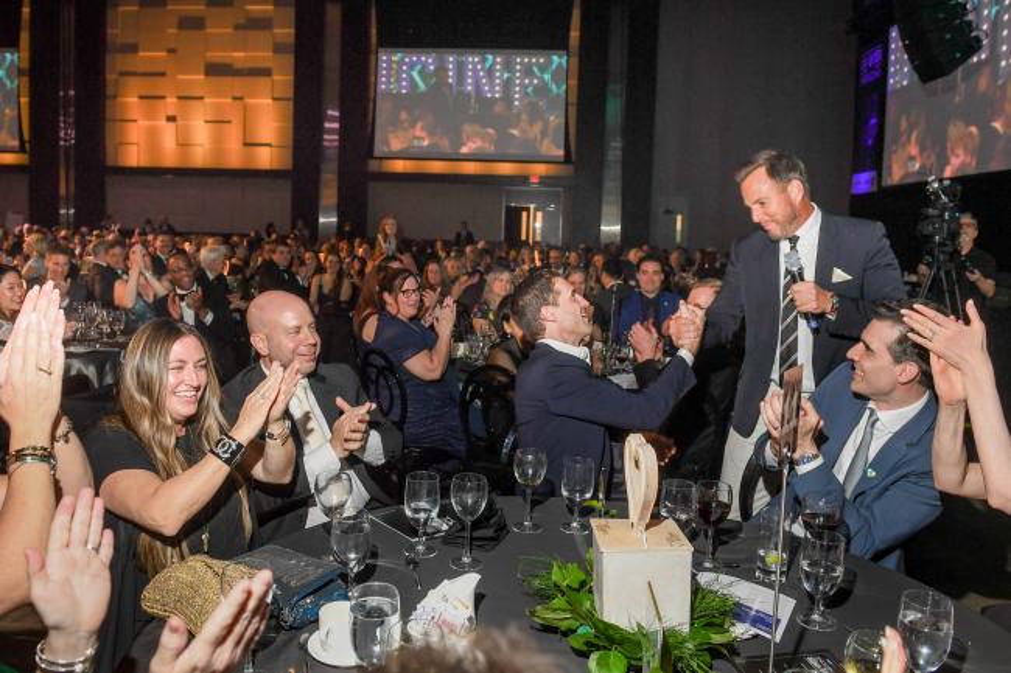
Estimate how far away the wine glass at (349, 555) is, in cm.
177.1
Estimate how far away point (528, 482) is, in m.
2.342
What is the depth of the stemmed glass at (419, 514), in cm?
205.7
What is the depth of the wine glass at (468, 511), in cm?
206.4
